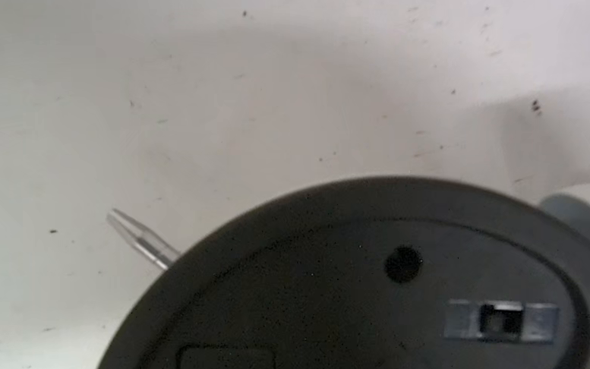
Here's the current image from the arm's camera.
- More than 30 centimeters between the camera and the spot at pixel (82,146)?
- No.
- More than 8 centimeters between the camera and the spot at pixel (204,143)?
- Yes.
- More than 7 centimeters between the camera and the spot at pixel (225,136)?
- Yes.
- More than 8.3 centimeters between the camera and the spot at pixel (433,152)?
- Yes.
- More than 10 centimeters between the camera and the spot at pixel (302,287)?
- No.
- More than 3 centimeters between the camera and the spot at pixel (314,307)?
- Yes.
